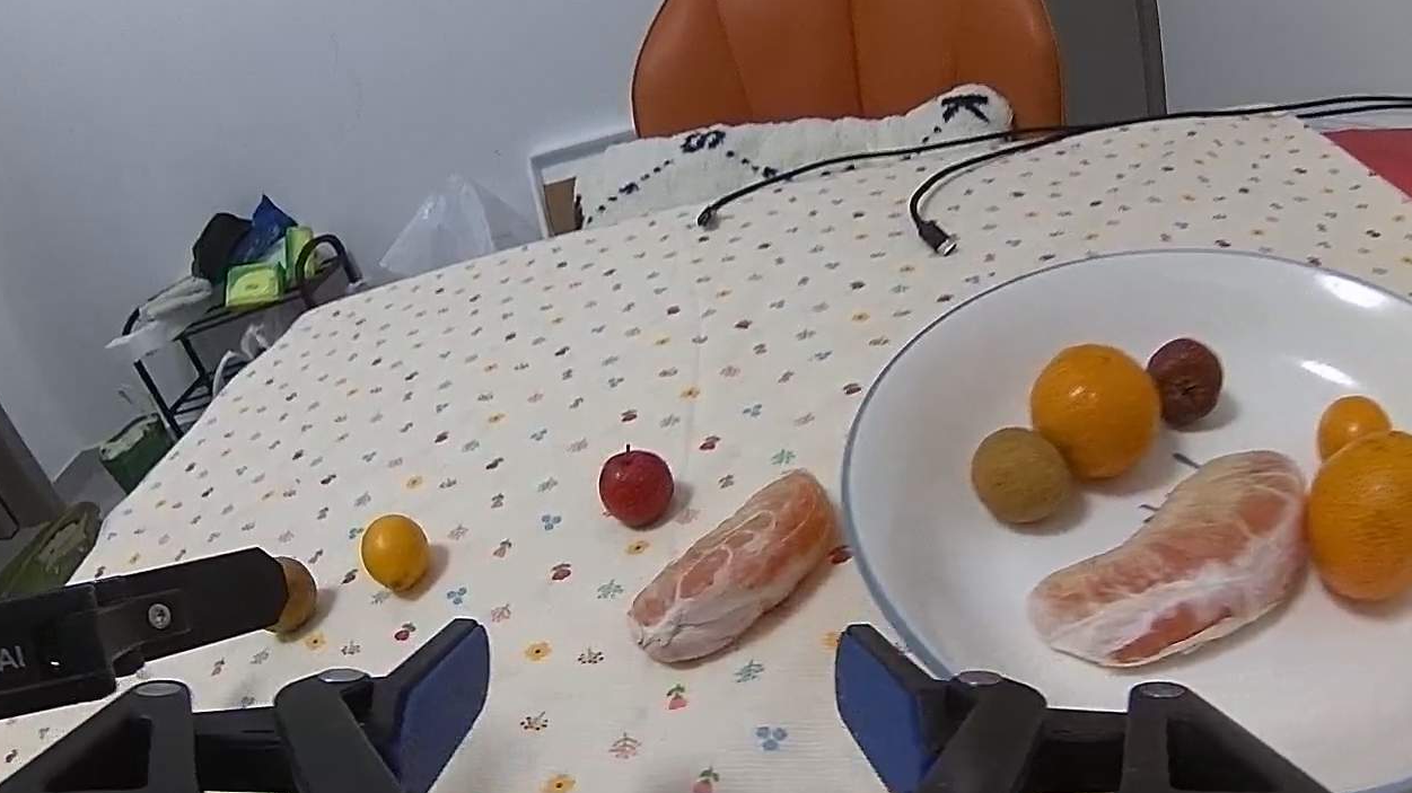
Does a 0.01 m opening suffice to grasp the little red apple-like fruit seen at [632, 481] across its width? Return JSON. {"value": false}
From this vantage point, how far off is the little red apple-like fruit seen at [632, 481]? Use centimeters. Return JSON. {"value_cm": 27.3}
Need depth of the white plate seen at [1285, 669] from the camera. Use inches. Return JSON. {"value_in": 6.1}
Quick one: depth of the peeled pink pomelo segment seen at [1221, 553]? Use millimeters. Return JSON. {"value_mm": 163}
